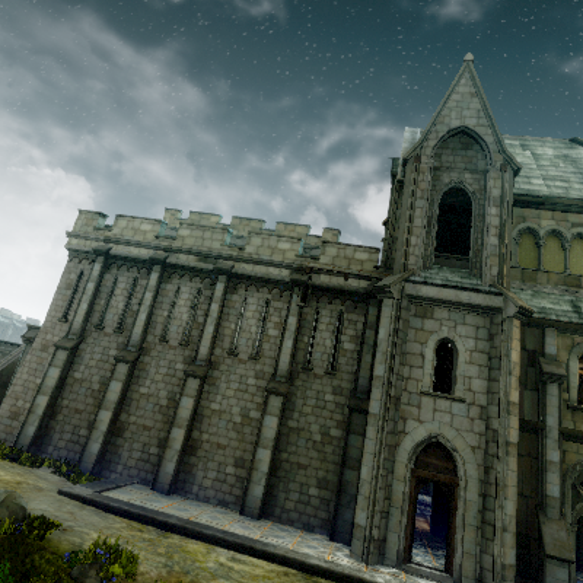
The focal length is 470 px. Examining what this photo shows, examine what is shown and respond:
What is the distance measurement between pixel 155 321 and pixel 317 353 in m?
7.34

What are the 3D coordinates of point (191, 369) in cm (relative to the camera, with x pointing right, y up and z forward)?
(-407, -304, 1958)

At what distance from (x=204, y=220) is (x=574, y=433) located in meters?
27.0

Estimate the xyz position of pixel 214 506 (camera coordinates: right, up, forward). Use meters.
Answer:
(-2.77, -7.59, 18.08)

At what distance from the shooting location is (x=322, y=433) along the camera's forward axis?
18608 mm

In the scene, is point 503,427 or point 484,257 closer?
point 503,427

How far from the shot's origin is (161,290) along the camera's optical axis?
2136 cm

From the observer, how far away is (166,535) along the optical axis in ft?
46.5

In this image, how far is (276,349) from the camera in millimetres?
19840

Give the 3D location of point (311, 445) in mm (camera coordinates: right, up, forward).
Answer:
(730, -5617, 18533)

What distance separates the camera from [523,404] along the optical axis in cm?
1668

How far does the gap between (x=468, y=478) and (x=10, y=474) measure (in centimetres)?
1438

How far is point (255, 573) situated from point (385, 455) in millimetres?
5258

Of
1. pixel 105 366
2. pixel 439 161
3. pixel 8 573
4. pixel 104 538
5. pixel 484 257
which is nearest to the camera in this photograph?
pixel 8 573

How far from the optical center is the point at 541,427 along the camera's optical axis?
16206 mm

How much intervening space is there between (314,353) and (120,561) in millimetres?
10235

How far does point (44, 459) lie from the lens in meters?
19.4

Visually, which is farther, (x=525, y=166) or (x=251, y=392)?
(x=525, y=166)

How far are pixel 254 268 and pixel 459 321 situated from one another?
874cm

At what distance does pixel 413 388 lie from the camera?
16.5m

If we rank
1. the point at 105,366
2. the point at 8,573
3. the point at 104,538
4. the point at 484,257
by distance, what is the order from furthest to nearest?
the point at 105,366 > the point at 484,257 > the point at 104,538 > the point at 8,573

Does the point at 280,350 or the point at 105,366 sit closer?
the point at 280,350

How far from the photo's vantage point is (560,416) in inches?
641
